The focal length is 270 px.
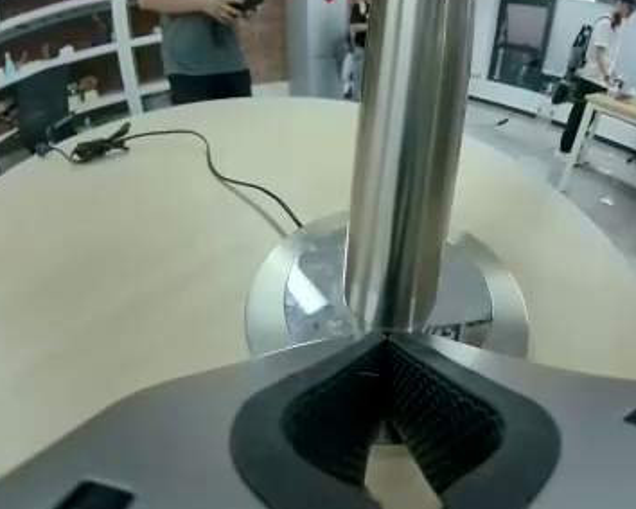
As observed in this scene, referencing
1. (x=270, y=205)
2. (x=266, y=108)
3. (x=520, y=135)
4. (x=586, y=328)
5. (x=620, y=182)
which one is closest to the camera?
(x=586, y=328)

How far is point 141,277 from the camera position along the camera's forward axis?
0.191 metres

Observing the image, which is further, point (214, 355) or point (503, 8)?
point (503, 8)

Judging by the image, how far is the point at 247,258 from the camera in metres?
0.198

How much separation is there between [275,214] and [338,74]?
335.4 centimetres

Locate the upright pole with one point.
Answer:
[415, 17]

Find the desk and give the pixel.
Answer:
(76,286)

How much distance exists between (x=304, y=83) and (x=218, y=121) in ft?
9.547

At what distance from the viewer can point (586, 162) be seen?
186.0 cm

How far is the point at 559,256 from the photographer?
0.537 feet

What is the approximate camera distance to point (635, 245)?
1.036 metres

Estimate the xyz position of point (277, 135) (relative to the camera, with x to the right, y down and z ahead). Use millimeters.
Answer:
(-67, -178, 394)

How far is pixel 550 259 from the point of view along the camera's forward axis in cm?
16.3

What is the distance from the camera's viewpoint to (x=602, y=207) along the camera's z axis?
4.400 feet

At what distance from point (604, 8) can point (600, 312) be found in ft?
16.303

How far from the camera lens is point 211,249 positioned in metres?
0.208

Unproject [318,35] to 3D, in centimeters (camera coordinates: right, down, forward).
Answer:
(-10.8, -236.0, 239.5)

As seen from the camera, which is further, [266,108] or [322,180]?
[266,108]

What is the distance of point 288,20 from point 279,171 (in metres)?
3.422
